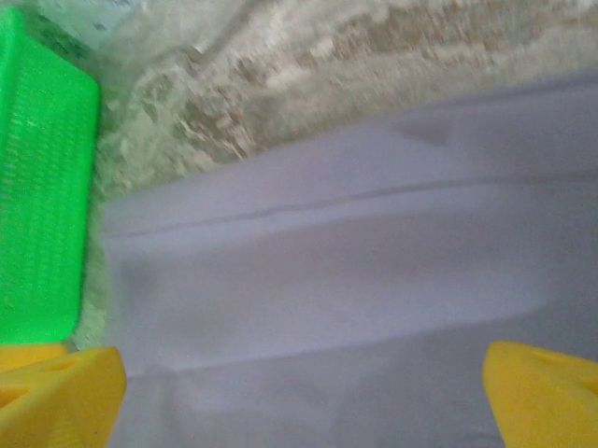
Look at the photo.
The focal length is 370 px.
### How deep is the cloth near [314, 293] relative to the fingertips, in the gripper's pointing direction (centimetres)?
~9.9 cm.

### how much further forward from fingertips to the basket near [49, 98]
(in centimetres)
~31.6 cm.

### what's the in-plane offset to the basket from the tool tip's line
(in centimetres)
25.4 cm left, 3.2 cm up.

